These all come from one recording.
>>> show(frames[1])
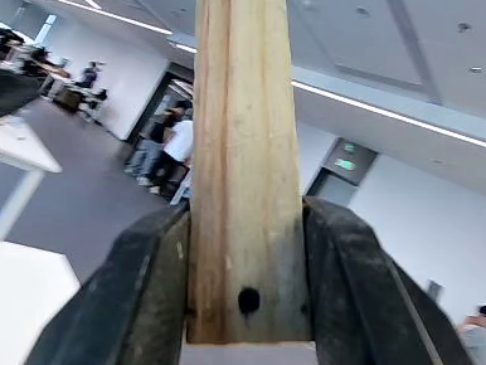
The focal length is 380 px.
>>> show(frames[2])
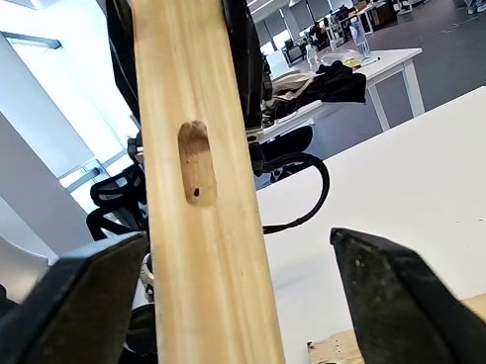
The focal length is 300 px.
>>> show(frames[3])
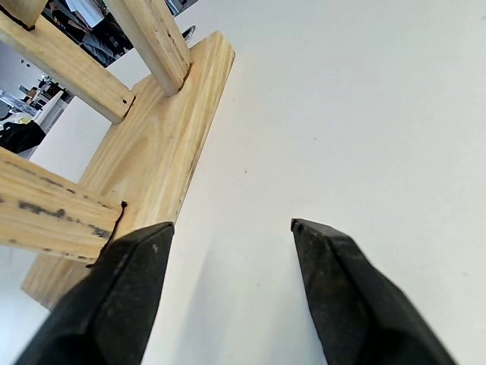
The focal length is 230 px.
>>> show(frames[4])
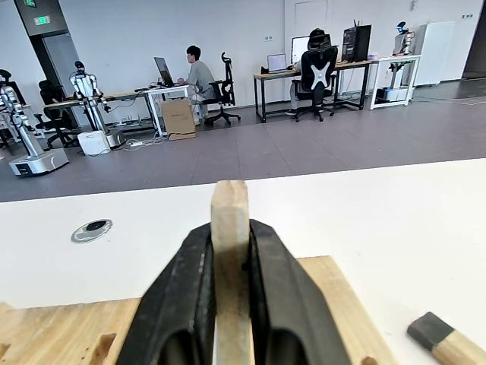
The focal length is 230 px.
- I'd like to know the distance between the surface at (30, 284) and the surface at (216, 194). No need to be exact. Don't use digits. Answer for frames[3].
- One hundred eighty-six millimetres
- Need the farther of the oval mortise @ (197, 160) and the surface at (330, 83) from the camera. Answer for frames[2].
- The surface at (330, 83)
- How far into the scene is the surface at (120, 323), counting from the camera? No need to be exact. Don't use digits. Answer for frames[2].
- Seventy-eight millimetres
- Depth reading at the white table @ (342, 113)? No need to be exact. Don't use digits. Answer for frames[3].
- One hundred thirty-three millimetres
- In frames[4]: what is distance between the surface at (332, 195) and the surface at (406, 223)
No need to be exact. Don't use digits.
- One hundred one millimetres
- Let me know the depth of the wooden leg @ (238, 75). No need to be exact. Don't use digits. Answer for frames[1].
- One hundred three millimetres
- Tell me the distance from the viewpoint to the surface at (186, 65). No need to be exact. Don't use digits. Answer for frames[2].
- One hundred twenty-one millimetres
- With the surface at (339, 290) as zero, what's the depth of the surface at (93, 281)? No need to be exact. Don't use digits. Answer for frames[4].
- Seventy-two millimetres
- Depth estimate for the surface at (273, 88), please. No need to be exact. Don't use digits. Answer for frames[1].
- One hundred two millimetres
